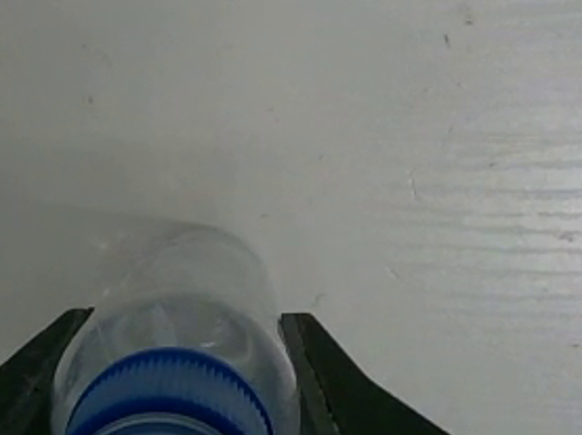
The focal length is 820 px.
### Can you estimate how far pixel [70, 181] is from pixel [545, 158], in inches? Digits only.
3.9

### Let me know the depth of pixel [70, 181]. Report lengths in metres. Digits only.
0.175

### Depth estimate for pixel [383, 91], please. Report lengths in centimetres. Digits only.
17.1

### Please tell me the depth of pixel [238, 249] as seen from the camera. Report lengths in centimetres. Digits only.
17.1

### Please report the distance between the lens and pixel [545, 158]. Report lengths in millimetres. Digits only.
171

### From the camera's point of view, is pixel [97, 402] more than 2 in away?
yes

